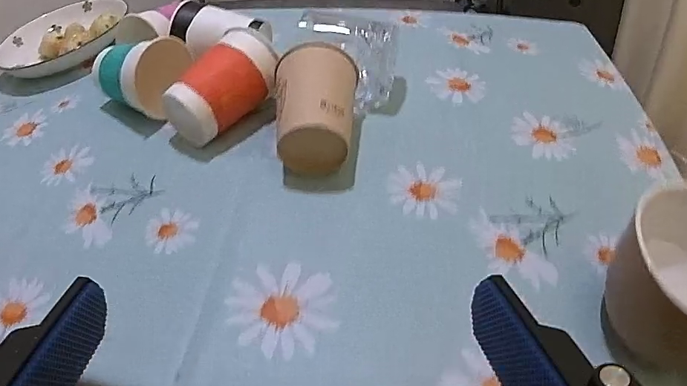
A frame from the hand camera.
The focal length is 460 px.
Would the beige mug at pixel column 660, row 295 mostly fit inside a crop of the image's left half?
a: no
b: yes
a

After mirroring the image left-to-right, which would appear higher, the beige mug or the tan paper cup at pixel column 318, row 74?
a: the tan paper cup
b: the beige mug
a

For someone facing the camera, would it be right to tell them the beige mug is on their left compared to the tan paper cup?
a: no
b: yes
b

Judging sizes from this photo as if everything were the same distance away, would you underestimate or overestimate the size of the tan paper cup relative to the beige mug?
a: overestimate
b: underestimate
b

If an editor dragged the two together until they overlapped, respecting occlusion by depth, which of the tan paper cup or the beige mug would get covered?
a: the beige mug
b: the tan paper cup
b

